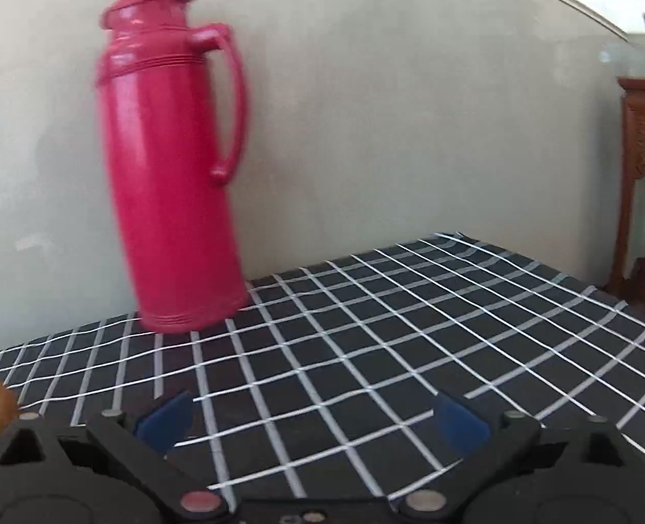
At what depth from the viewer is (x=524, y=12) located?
58.5 centimetres

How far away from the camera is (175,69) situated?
315 mm

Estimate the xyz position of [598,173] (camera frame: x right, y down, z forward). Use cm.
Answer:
(71.1, -25.1, 78.3)

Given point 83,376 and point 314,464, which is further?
point 83,376

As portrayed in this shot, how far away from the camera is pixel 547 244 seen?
0.751 metres

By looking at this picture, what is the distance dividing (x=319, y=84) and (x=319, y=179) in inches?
5.35

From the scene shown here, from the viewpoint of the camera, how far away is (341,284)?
45.8 cm

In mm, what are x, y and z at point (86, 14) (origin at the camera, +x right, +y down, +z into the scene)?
(-297, -331, 344)

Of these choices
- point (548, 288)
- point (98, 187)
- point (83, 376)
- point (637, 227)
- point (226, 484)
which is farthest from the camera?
point (637, 227)

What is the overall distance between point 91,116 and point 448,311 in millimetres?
473

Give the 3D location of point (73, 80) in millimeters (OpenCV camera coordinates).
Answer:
(-308, -239, 365)

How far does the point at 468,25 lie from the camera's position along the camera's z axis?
549 mm

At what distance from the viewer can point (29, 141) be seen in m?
0.361

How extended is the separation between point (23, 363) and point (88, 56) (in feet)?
1.256

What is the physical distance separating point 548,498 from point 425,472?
0.157 m

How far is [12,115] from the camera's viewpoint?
1.118 ft

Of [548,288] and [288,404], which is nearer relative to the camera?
[288,404]

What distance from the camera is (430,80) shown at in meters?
0.549

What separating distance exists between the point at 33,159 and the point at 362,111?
0.453 meters

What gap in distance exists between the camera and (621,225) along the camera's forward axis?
0.670 m

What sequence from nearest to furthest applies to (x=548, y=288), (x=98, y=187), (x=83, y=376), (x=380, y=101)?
1. (x=83, y=376)
2. (x=548, y=288)
3. (x=98, y=187)
4. (x=380, y=101)

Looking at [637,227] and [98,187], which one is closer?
[98,187]

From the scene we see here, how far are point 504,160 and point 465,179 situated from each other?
0.108 metres
